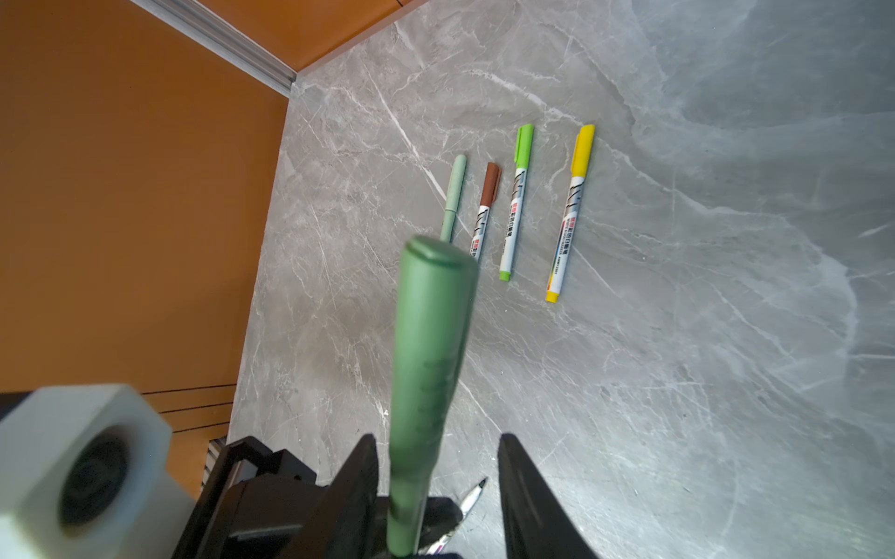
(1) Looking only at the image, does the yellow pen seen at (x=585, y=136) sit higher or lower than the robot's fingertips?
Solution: higher
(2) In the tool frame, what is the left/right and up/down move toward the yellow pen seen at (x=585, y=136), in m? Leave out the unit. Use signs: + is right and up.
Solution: 0.122, 0.066
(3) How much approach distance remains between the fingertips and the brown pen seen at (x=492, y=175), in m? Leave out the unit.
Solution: 0.259
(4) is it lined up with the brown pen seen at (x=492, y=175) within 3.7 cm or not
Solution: no
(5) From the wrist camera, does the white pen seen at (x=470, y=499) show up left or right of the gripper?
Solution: right
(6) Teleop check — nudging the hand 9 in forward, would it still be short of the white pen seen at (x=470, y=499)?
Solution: no
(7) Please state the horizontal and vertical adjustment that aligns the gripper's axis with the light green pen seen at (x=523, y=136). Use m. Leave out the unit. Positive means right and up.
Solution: 0.079, 0.063
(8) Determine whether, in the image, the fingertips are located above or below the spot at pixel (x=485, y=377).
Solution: below
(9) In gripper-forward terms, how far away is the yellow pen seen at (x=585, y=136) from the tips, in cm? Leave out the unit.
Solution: 22.2
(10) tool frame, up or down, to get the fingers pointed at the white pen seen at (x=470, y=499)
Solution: down
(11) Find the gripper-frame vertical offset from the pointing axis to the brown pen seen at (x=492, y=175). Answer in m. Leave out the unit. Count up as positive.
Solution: 0.029
